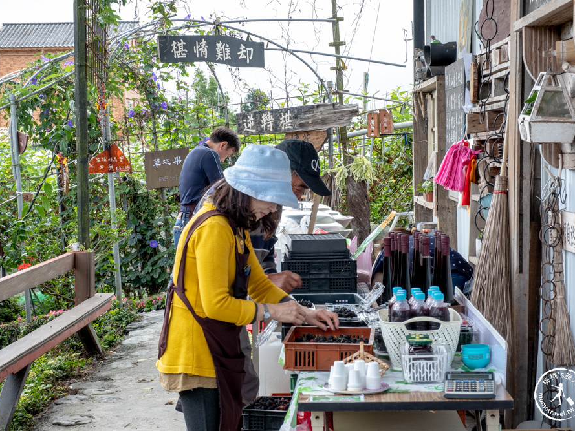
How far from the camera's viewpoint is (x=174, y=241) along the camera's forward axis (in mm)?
5823

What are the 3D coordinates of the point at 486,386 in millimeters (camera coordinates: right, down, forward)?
(621, 534, 1835)

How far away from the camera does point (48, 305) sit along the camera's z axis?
267 inches

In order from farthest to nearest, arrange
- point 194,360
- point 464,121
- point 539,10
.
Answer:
point 464,121 → point 539,10 → point 194,360

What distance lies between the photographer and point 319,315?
232cm

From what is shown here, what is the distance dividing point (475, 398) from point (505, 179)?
1.53m

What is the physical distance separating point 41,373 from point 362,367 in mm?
3735

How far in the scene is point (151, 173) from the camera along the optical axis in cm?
754

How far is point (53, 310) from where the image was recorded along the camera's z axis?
6.77 m

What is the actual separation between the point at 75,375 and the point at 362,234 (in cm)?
419

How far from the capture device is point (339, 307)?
8.94ft

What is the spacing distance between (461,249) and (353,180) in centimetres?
329

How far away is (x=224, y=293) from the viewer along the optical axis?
2.05 meters

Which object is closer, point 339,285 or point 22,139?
point 339,285

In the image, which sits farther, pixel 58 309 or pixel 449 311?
pixel 58 309

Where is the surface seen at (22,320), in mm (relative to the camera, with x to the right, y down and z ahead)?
(-3123, 1242, 6806)

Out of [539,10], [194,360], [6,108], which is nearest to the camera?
[194,360]

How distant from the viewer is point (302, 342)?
2.14 m

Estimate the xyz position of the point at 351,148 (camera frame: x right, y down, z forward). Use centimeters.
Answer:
(120, -126, 1098)

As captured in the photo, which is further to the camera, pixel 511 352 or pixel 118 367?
pixel 118 367

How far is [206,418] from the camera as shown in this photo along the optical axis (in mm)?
2218

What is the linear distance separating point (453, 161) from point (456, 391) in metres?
2.44

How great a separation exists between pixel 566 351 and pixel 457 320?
2.70 ft
